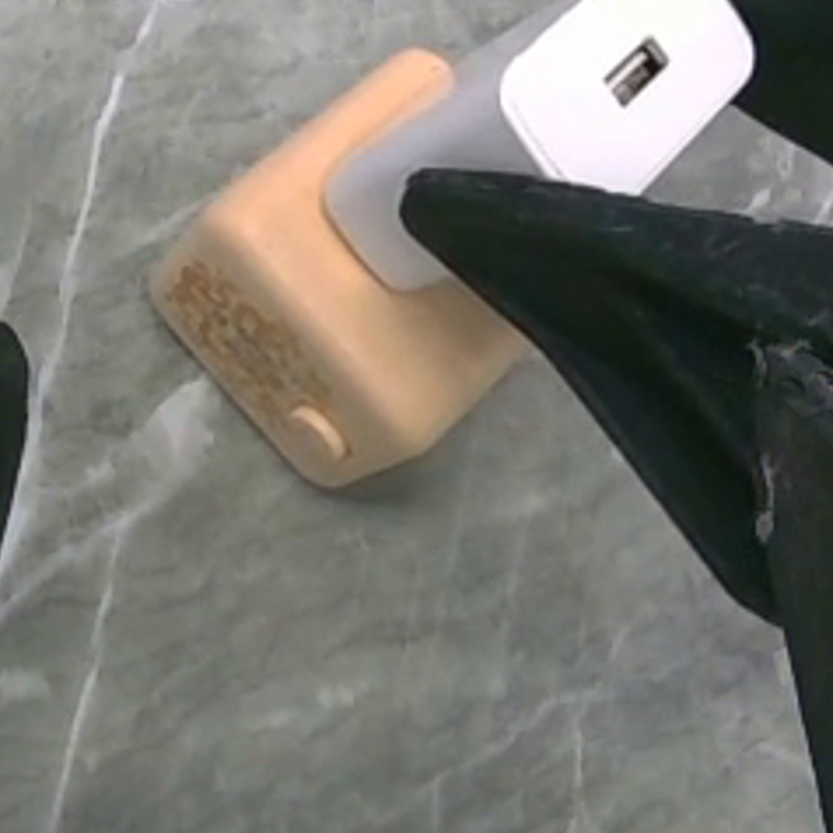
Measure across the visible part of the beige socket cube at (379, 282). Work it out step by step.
Physical size ≈ 5.6 cm
Endpoints: (273, 150), (475, 402)
Size in pixels = sqrt((475 - 273)^2 + (402 - 150)^2) = 323 px
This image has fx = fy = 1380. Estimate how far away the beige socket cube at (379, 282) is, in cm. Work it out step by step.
Depth = focal length * physical size / size in pixels = 1380 * 5.6 / 323 = 23.9 cm
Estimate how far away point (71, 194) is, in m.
0.277
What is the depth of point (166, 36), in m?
0.297
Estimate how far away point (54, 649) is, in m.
0.249
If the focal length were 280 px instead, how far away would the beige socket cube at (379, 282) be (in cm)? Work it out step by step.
Depth = focal length * physical size / size in pixels = 280 * 5.6 / 323 = 4.9 cm
